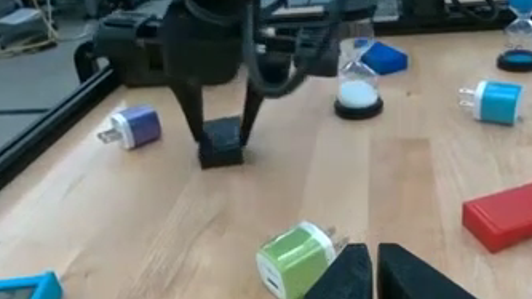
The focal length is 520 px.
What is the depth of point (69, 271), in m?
0.323
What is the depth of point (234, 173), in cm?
40.9
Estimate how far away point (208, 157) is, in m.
0.414
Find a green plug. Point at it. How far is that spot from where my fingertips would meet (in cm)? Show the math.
Where the fingertips would meet: pixel (368, 261), depth ≈ 11.0 cm
Green plug: pixel (296, 261), depth ≈ 27.0 cm
Forward = object depth − fingertip depth = 27.0 − 11.0 = 16.0 cm
Right of the fingertips ≈ -2.3 cm
Down from the fingertips ≈ 2.8 cm
Total distance = √(forward² + right² + down²) = √(16.0² + (-2.3)² + 2.8²) = 16.4 cm
